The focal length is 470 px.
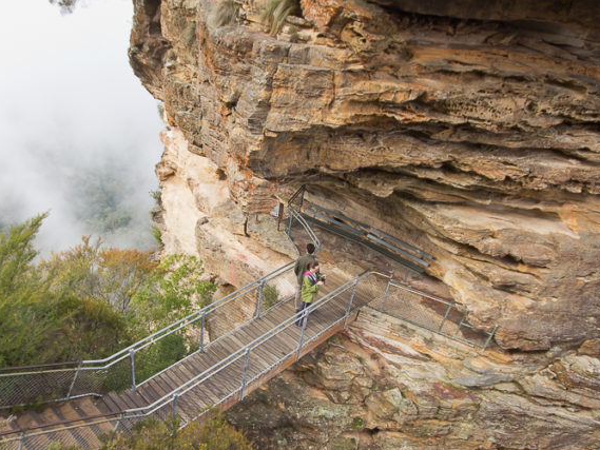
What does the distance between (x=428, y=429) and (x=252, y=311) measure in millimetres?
5438

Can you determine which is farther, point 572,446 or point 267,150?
point 572,446

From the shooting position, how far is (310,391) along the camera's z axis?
11387mm

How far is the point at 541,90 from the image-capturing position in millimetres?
8781

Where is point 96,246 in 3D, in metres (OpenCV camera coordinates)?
(-10.42, 1.08, 22.28)

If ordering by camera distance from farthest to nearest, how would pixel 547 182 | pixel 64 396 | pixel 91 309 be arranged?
pixel 91 309
pixel 547 182
pixel 64 396

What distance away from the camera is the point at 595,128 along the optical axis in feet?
30.6

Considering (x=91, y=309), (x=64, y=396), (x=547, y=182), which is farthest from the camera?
(x=91, y=309)

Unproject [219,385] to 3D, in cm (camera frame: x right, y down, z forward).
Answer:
(-164, 322, 899)

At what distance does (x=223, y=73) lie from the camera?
9.20 metres

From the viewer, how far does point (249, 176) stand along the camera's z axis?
31.8 ft

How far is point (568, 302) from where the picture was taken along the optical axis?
10155 millimetres

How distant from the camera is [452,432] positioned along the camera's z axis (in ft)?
37.7

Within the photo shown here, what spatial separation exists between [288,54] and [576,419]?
1022cm

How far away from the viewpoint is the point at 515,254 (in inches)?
380

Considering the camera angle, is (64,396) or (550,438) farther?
(550,438)

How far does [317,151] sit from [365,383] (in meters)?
5.51

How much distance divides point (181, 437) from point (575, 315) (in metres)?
8.18

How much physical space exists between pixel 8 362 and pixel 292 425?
6804 millimetres

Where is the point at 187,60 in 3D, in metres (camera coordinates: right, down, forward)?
(-3.33, -4.70, 13.39)

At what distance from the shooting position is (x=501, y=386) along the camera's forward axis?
11.0 m

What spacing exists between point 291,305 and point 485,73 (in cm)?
616
